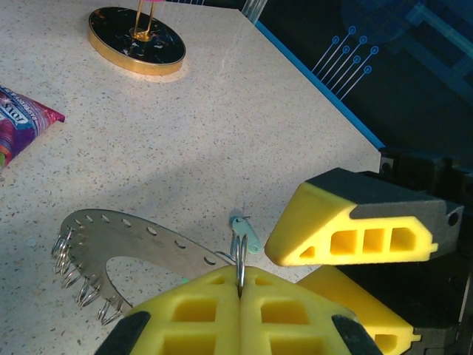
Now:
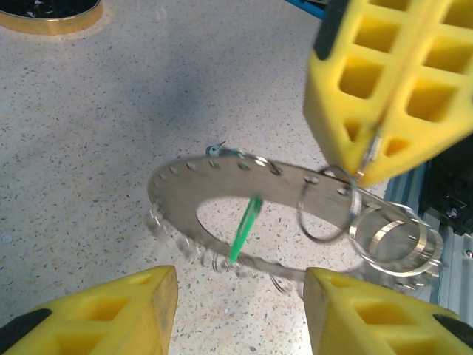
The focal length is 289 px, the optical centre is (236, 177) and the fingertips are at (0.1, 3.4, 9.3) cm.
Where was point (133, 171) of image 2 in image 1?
[160, 217]
